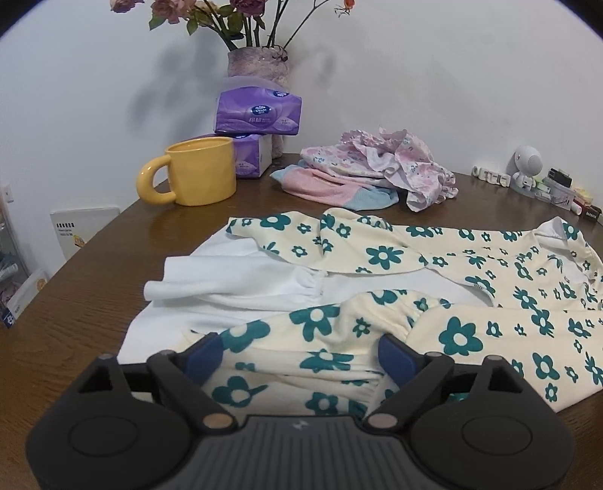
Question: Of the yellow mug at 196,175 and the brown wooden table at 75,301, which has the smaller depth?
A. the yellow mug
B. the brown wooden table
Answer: B

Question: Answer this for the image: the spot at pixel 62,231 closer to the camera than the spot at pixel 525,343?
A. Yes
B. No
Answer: B

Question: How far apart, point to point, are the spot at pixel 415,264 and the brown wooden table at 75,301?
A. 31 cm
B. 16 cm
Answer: A

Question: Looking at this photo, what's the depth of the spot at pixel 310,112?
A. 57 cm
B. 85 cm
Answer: A

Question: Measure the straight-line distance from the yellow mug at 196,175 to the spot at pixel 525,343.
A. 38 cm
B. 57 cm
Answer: A

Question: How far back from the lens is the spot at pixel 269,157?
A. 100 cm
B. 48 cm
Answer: B

